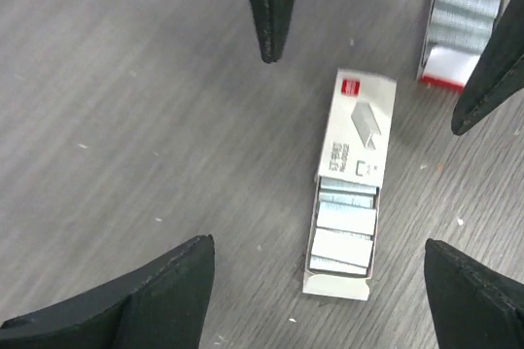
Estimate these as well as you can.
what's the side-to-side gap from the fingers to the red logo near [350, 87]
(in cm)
1.4 cm to the right to line up with the red logo near [350, 87].
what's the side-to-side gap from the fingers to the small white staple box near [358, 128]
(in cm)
1.8 cm to the right to line up with the small white staple box near [358, 128].
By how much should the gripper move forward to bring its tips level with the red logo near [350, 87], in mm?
87 mm or so.
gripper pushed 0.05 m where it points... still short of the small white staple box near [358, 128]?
yes
